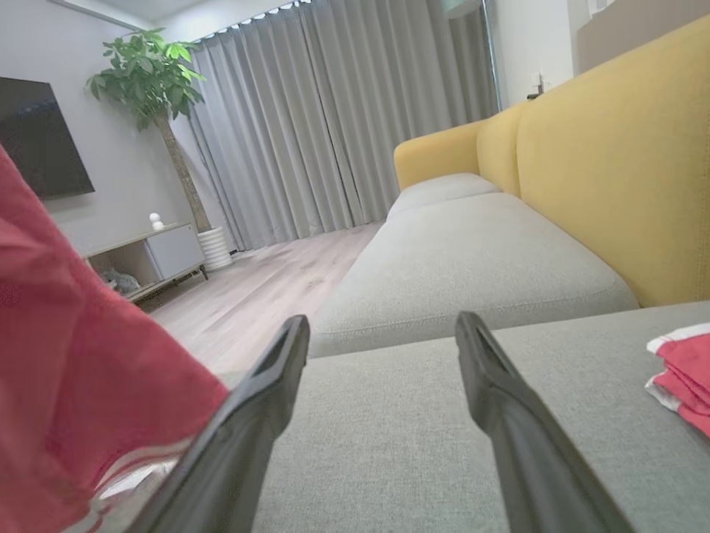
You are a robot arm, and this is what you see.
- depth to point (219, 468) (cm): 6.4
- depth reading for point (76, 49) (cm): 276.6
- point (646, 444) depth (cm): 20.8
